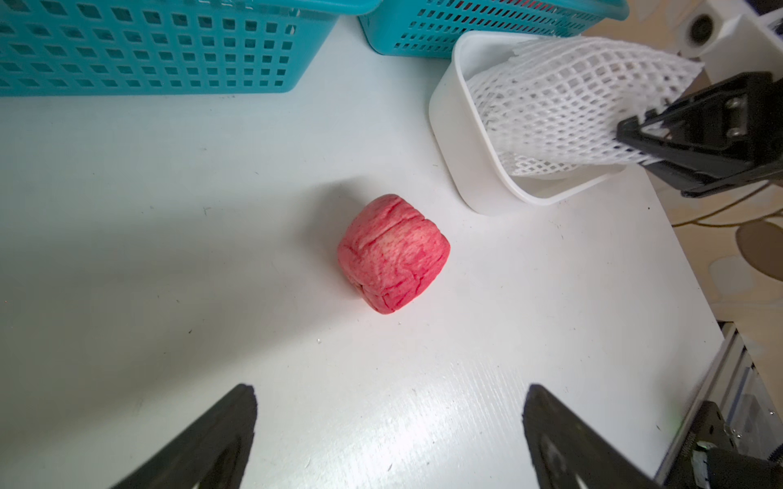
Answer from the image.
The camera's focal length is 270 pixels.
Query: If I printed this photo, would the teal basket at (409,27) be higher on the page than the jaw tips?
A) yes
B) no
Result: A
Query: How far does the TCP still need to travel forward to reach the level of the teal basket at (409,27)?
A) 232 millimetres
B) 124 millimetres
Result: A
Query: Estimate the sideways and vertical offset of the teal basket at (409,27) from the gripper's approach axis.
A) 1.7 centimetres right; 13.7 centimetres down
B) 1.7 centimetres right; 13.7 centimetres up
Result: B
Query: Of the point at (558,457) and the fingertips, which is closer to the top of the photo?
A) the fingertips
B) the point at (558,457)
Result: A
